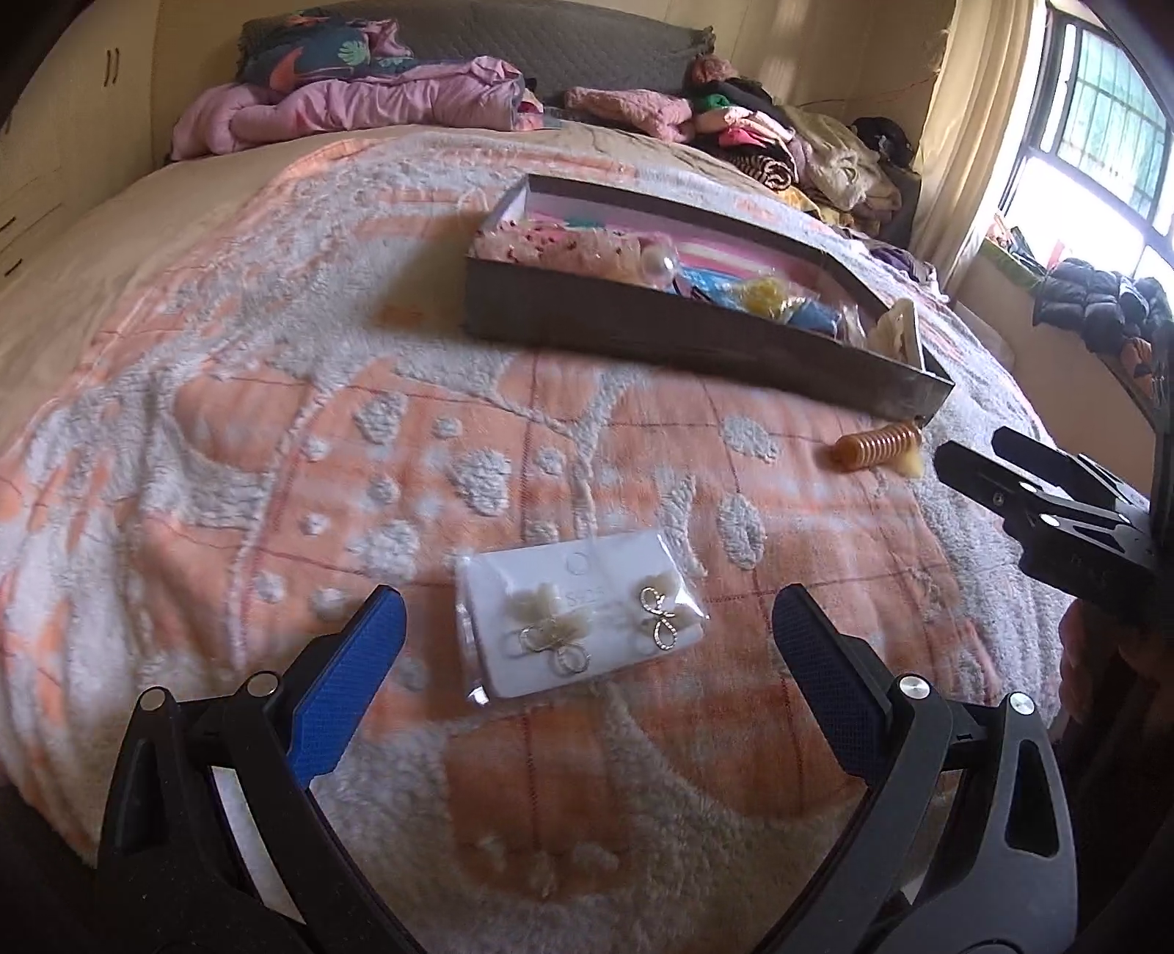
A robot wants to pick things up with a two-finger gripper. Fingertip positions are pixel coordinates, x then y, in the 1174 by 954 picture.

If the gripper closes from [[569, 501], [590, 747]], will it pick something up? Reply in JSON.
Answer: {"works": true}

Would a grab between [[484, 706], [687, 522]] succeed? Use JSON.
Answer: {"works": false, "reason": "slips"}

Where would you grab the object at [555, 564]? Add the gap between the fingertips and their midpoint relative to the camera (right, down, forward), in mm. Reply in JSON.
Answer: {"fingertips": [[548, 520], [621, 714]], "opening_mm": 62, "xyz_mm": [-1, 40, 122]}

